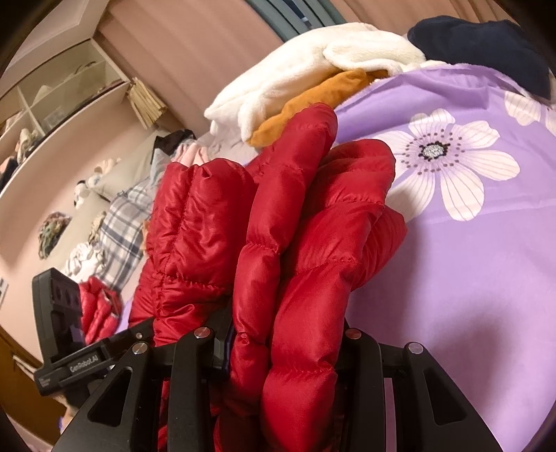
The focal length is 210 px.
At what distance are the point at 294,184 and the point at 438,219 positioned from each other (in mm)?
158

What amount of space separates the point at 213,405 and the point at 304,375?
0.149ft

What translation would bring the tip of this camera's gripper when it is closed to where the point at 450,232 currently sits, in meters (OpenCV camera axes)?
(0.149, -0.042, 0.012)

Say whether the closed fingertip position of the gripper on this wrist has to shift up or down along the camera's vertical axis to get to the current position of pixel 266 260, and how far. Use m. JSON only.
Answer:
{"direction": "up", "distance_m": 0.028}

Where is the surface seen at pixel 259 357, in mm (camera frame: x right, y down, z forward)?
(-7, 45, 72)

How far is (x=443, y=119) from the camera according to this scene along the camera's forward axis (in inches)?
8.60

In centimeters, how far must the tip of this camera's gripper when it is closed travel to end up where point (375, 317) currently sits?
8.0

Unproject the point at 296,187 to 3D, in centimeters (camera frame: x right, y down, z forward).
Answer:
(0.8, -2.1, 8.5)

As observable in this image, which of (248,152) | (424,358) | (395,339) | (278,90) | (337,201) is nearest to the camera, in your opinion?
(424,358)

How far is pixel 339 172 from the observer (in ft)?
0.337

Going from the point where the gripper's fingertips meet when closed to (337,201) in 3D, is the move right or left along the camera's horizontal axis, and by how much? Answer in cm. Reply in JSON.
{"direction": "right", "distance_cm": 2.6}

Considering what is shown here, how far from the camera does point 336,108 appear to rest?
1.072 ft

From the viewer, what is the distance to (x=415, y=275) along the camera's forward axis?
0.144 meters

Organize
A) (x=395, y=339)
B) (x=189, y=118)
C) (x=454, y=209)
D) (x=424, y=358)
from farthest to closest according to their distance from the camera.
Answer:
(x=189, y=118), (x=454, y=209), (x=395, y=339), (x=424, y=358)

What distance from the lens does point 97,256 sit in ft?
2.166

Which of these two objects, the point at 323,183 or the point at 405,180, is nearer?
the point at 323,183

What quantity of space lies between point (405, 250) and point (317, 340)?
145 millimetres

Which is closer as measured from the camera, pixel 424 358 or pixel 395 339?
pixel 424 358

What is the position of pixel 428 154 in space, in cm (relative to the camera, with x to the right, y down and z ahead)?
(19.3, -10.7, 20.9)

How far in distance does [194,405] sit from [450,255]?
187mm

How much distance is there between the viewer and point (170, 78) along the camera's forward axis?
102.0 centimetres

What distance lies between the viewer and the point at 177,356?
0.063m

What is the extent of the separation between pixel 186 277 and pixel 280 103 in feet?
1.399

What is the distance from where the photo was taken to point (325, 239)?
7.9cm

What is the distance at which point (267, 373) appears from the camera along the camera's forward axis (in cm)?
7.2

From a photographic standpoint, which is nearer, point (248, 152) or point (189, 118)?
point (248, 152)

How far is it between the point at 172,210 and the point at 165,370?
0.257ft
